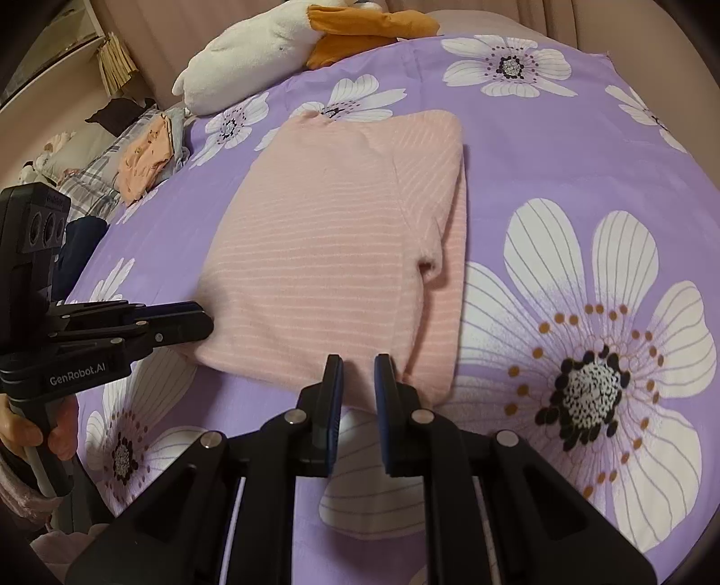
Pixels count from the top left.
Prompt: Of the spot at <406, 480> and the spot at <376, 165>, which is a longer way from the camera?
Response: the spot at <376, 165>

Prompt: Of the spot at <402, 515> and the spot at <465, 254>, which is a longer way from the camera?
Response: the spot at <465, 254>

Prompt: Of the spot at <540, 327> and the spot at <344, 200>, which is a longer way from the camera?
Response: the spot at <344, 200>

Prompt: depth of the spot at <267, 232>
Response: 17.2 centimetres

